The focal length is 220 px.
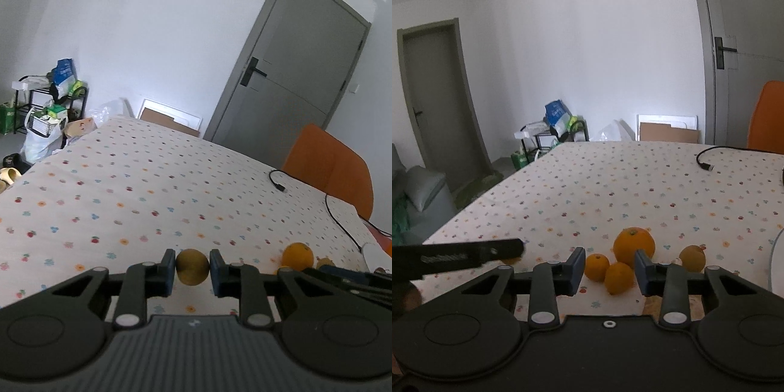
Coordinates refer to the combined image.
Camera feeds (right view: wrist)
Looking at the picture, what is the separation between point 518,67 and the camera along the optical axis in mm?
1899

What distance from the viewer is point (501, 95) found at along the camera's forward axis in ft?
7.142

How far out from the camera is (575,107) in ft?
6.165

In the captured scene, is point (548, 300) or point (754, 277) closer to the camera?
point (548, 300)

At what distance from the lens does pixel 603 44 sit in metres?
1.451

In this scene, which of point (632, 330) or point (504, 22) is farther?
point (504, 22)

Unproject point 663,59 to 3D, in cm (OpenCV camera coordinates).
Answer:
(50.6, -97.0, 131.7)

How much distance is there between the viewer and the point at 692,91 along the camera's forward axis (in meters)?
1.346

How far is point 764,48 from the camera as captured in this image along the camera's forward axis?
0.882 m

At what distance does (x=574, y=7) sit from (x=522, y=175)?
173.4 cm

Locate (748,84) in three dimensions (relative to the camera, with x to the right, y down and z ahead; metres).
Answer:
(1.045, -0.765, 1.081)

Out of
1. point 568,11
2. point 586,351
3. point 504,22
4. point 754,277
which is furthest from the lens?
point 504,22

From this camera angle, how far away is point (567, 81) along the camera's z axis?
1772mm

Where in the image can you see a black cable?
(783,178)

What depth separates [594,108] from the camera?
1797 millimetres

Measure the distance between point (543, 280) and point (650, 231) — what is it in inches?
7.27

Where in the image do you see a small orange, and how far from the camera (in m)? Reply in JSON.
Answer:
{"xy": [619, 277], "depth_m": 0.181}

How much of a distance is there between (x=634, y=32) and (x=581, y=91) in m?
0.683

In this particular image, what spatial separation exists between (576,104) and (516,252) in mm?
1882
